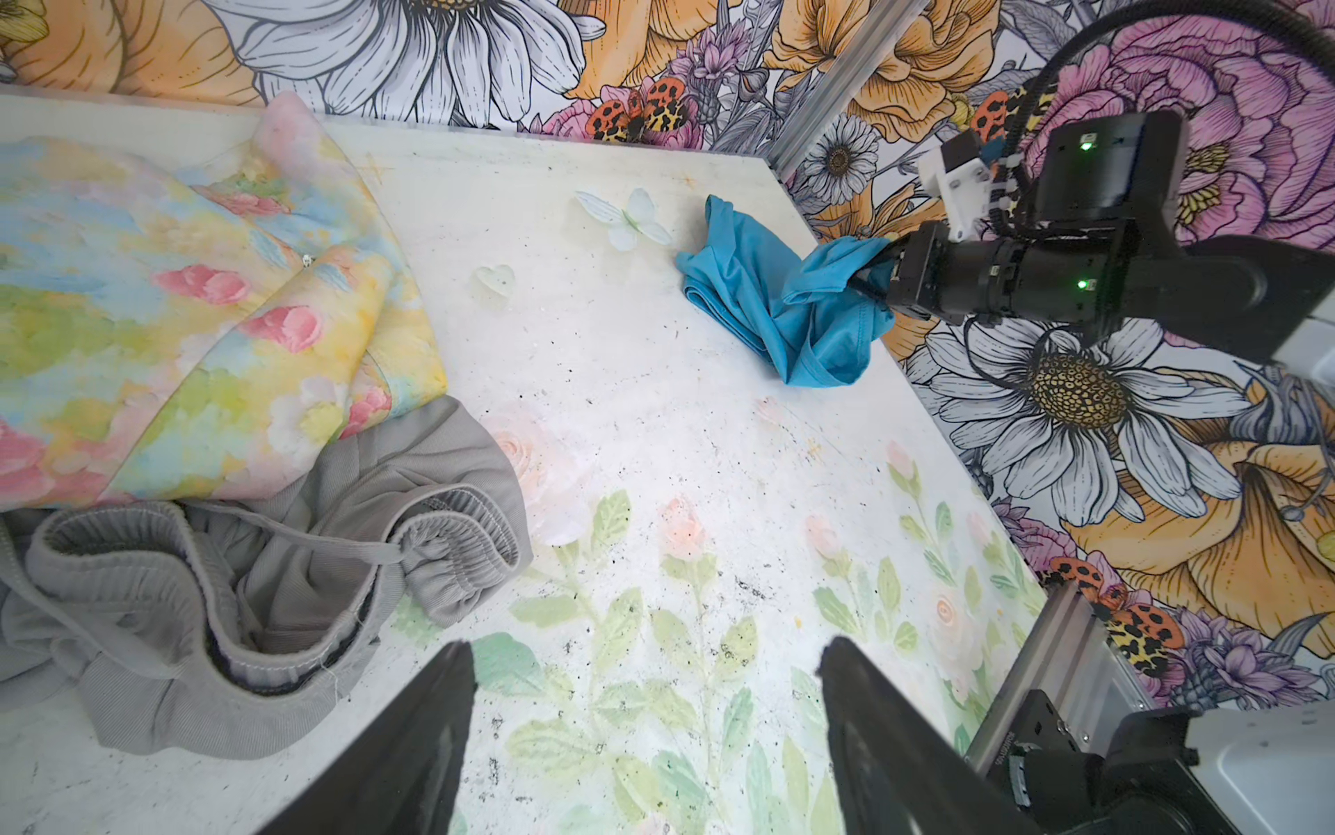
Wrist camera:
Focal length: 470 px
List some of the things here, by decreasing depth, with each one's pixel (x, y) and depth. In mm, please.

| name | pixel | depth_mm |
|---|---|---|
| yellow floral cloth | [164, 335] | 211 |
| gray fabric garment | [230, 630] | 191 |

